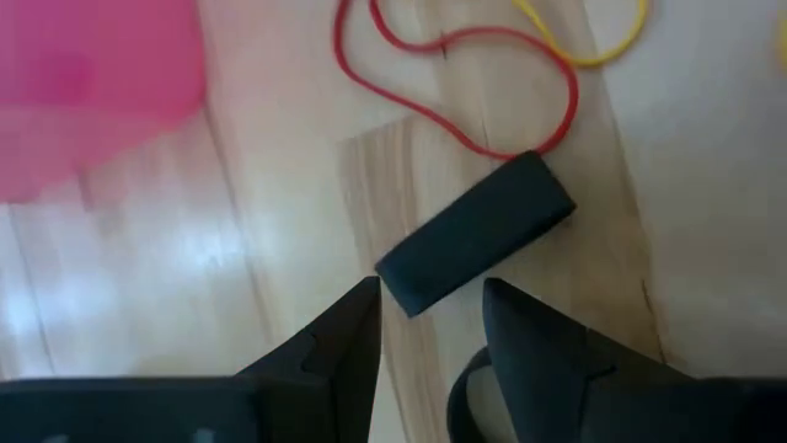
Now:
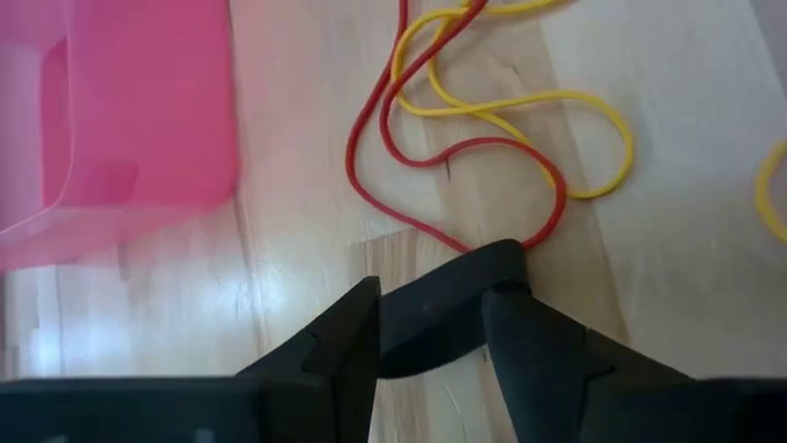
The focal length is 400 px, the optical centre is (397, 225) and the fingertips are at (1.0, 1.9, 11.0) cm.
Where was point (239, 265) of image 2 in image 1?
[220, 190]
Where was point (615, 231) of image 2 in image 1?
[631, 113]
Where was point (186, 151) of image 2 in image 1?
[143, 49]
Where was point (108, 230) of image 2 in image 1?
[62, 155]
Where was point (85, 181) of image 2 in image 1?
[26, 82]
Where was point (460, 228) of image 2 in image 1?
[459, 111]
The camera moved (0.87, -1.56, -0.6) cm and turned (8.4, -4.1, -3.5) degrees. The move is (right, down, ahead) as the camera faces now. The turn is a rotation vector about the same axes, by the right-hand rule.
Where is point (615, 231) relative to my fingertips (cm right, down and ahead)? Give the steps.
Same point in image 1: (631, 113)
Lens distortion: small
Corrected for the turn = (631, 113) rotated by (-8.4, 4.1, 3.5) degrees = (669, 186)
Shift in x = 669 - 615 = 54 px
Pixels from centre = 669 - 397 = 272 px
Depth = (focal length · move right - pixels from centre · move ahead) / shift = (400 · 0.87 - 272 · (-0.6)) / 54 = (348 - (-163.2)) / 54 = 511.2 / 54 = 9.5 cm
Right of the camera = (x - centre x) · depth / focal length = (615 - 397) · 9.5 / 400 = 5.2 cm
Down from the camera = (y - centre y) · depth / focal length = (231 - 225) · 9.5 / 400 = 0.1 cm
From the fingertips = (right, down, depth) - fingertips = (5.2, 0.1, 9.5) - (1.0, 1.9, 11.0) = (4.2, -1.8, -1.5) cm
Between the fingers? no
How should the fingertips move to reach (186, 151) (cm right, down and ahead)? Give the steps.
Same point in image 1: (143, 49)
Lens distortion: small
Corrected for the turn = (143, 49) rotated by (-8.4, 4.1, 3.5) degrees = (202, 108)
Shift in y = 108 - 151 = -43 px
Pixels from centre = 108 - 225 = -117 px
Depth = (focal length · move down - pixels from centre · move ahead) / shift = (400 · (-1.56) - (-117) · (-0.6)) / (-43) = (-624 - 70.2) / (-43) = -694.2 / (-43) = 16.1 cm
Right of the camera = (x - centre x) · depth / focal length = (186 - 397) · 16.1 / 400 = -8.5 cm
Down from the camera = (y - centre y) · depth / focal length = (151 - 225) · 16.1 / 400 = -3.0 cm
From the fingertips = (right, down, depth) - fingertips = (-8.5, -3.0, 16.1) - (1.0, 1.9, 11.0) = (-9.5, -4.9, 5.1) cm
Between the fingers? no
